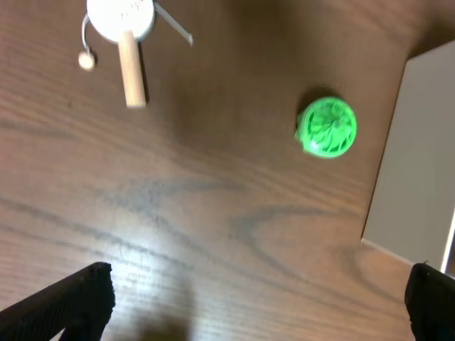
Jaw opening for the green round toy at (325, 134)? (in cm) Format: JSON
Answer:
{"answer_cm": 5.5}
